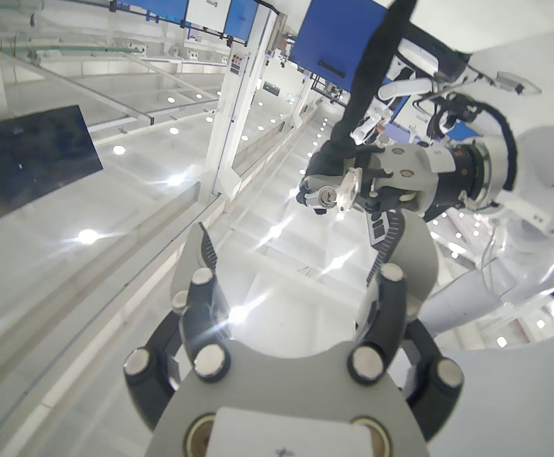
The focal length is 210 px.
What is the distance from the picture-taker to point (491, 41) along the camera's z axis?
0.887ft

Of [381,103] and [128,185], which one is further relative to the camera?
[128,185]

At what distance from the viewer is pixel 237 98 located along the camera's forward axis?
14.880ft

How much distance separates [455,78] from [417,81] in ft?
0.82

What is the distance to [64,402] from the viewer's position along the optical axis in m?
2.47

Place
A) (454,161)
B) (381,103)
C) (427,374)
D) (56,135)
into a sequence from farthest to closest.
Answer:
(56,135) → (381,103) → (454,161) → (427,374)

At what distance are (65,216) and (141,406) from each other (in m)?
4.47

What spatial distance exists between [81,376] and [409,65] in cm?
486.2

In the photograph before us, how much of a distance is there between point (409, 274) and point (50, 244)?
172.34 inches

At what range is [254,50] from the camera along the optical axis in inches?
161.05

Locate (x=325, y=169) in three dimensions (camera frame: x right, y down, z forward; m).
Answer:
(0.049, -0.059, 0.212)

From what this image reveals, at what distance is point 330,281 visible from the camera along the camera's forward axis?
4930mm

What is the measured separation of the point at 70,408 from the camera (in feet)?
8.33

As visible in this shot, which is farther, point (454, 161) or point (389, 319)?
point (454, 161)

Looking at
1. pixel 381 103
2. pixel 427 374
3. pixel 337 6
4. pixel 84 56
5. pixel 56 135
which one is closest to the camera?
pixel 427 374

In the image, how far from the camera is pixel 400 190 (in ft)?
0.61

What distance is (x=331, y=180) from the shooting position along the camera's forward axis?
21.2 centimetres

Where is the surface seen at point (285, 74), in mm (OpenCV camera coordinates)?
(249, -4525, 6028)

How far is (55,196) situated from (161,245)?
5.917 ft

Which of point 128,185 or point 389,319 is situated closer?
point 389,319

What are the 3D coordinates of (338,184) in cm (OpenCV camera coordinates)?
(6.2, -4.2, 20.8)

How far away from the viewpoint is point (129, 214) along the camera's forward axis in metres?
3.96

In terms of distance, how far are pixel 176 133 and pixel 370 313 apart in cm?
667.4
